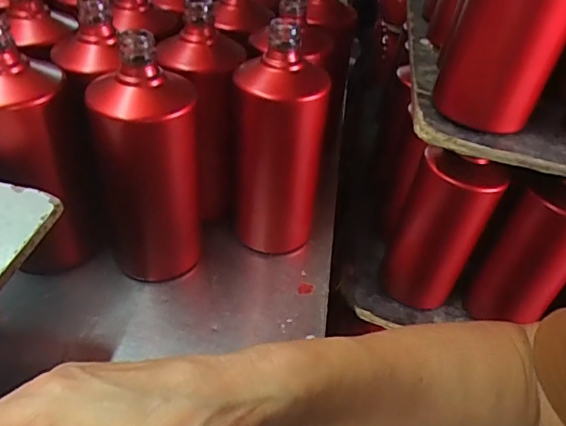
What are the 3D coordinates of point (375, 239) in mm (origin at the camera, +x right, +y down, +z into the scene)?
(119, 34, 640)

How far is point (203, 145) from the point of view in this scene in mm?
443

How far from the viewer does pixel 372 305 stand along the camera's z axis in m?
0.535

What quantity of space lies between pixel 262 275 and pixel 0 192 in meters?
0.225

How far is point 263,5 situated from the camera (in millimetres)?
521

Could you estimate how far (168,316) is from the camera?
16.47 inches

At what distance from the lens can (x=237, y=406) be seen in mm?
193

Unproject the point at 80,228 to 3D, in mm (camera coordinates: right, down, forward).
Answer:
(-175, 14, 430)

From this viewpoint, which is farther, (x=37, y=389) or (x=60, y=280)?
(x=60, y=280)

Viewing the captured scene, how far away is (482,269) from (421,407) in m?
0.298

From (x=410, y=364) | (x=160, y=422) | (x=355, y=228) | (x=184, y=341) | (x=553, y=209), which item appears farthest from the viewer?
(x=355, y=228)

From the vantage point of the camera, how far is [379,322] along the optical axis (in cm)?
52.3

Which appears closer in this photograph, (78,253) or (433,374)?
(433,374)

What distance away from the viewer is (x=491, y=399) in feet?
0.906

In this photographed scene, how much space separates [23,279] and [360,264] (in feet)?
1.166

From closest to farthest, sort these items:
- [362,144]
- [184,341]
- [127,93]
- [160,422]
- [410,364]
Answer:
[160,422], [410,364], [127,93], [184,341], [362,144]

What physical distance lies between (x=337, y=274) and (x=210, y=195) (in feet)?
0.606

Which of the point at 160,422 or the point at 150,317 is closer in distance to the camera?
the point at 160,422

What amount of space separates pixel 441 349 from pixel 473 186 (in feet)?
0.698

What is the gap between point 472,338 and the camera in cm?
29.2

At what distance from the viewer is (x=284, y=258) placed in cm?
48.0

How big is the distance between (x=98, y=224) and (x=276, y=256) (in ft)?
0.539

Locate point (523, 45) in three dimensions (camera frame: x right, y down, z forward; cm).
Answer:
(20.9, -14.5, 43.2)
